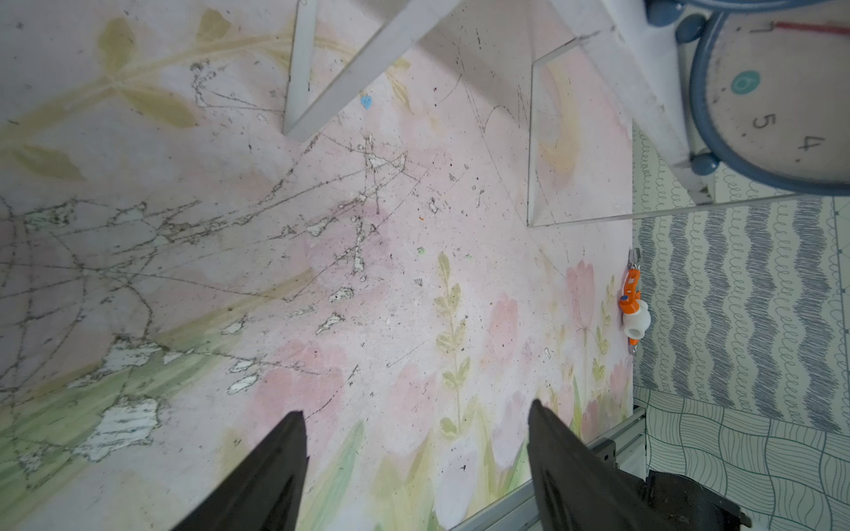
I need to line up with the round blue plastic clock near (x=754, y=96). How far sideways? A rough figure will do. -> right by 7 inches
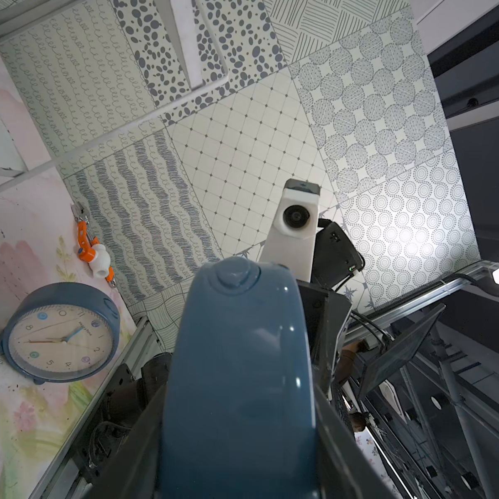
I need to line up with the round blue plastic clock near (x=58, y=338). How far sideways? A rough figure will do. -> left by 9 inches
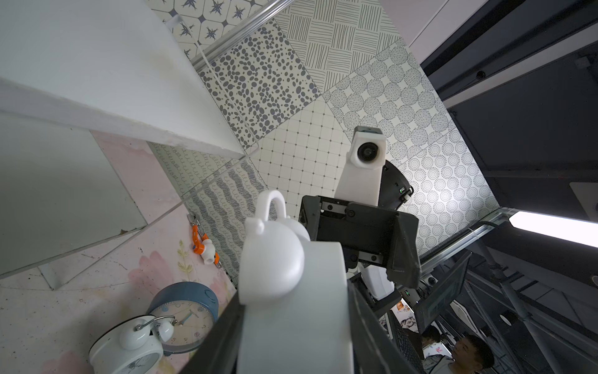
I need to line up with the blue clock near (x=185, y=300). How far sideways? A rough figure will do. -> left by 7 inches
